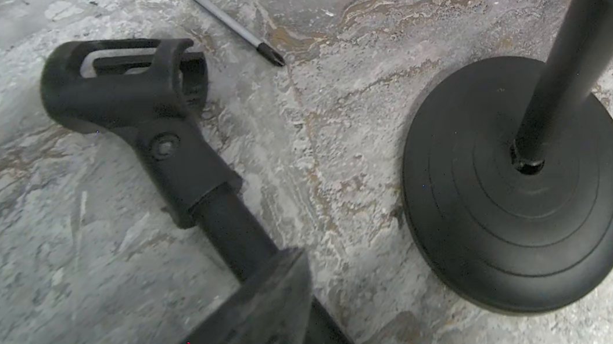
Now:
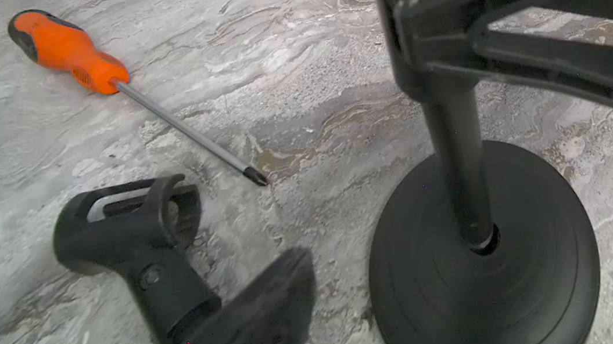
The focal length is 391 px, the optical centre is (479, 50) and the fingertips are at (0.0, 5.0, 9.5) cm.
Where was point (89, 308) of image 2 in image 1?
[84, 167]
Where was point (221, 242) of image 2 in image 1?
[233, 118]
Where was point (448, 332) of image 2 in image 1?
[484, 241]
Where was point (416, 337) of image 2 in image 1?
[451, 241]
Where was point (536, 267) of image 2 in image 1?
[578, 194]
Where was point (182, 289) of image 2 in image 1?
[201, 165]
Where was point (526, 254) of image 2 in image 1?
[571, 180]
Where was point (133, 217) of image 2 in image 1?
[137, 80]
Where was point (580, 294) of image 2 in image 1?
out of view
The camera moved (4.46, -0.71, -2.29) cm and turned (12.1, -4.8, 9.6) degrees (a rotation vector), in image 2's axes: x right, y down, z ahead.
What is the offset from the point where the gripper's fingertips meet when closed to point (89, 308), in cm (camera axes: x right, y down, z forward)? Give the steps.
In image 1: (84, 167)
Lens distortion: small
With the camera's turn undone = (84, 167) rotated by (-12.1, 4.8, -9.6) degrees = (140, 317)
Shift in x = 140 - 89 = 51 px
Pixels from centre = 140 - 479 = -339 px
Depth = (focal length * move right - pixels from centre * move ahead) / shift = (391 * 4.46 - (-339) * (-2.29)) / 51 = (1743.86 - 776.31) / 51 = 967.55 / 51 = 19.0 cm
Right of the camera ~ -19.0 cm
Down from the camera ~ 11.9 cm
From the fingertips = (right, down, depth) - fingertips = (-19.0, 11.9, 19.0) - (0.0, 5.0, 9.5) = (-19.0, 6.9, 9.5) cm
If I closed now, would that point be between the fingertips? no
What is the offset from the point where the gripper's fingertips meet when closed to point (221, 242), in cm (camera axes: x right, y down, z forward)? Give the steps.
In image 1: (233, 118)
Lens distortion: small
With the camera's turn undone = (233, 118) rotated by (-12.1, 4.8, -9.6) degrees = (283, 241)
Shift in x = 283 - 221 = 62 px
Pixels from centre = 283 - 479 = -196 px
Depth = (focal length * move right - pixels from centre * move ahead) / shift = (391 * 4.46 - (-196) * (-2.29)) / 62 = (1743.86 - 448.84) / 62 = 1295.02 / 62 = 20.9 cm
Right of the camera ~ -13.9 cm
Down from the camera ~ 9.6 cm
From the fingertips = (right, down, depth) - fingertips = (-13.9, 9.6, 20.9) - (0.0, 5.0, 9.5) = (-13.9, 4.6, 11.4) cm
If I closed now, would that point be between the fingertips? no
